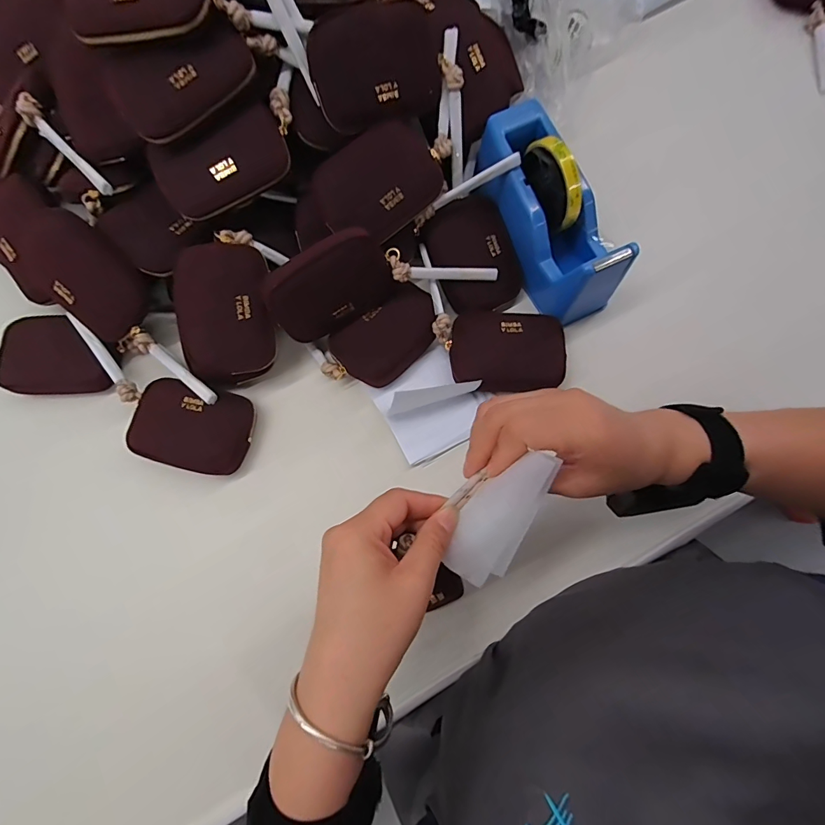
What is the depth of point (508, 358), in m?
0.410
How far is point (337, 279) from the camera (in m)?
0.388
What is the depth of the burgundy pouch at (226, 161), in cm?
36.9
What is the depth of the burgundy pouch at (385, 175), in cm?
38.4
